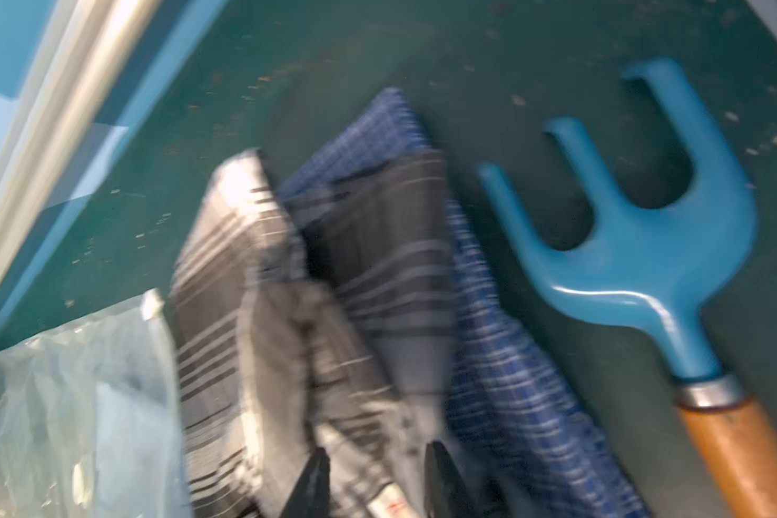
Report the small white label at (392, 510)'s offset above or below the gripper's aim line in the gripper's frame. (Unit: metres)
Shift 0.045 m down.

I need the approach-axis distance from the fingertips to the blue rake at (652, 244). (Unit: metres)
Approximately 0.057 m.

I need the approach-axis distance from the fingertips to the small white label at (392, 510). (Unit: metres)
Approximately 0.021 m.

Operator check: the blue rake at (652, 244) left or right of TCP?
Right, judging by the image.

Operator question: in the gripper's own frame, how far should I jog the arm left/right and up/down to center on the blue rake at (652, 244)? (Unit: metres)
The gripper should go 0.098 m right and 0.041 m up.

